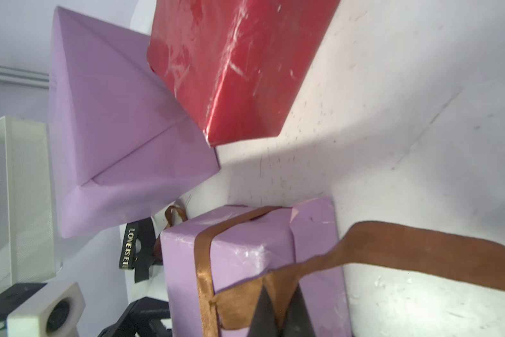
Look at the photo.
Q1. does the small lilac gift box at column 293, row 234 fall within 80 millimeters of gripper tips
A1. yes

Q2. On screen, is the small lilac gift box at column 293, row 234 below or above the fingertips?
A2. The small lilac gift box at column 293, row 234 appears above the fingertips in the photo.

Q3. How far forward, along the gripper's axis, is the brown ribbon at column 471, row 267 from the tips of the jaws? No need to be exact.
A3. Around 0.02 meters forward.

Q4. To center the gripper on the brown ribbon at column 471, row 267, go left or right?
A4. Should be right.

